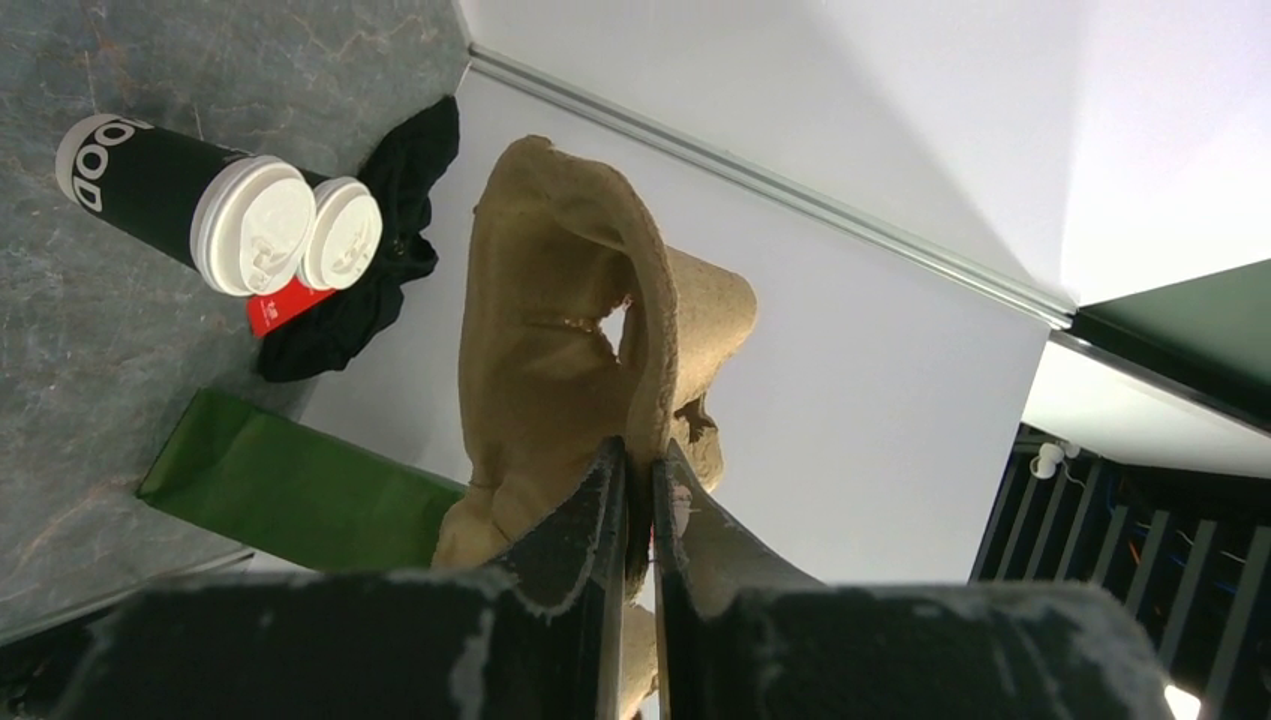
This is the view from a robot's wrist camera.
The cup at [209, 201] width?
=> ~0.071 m
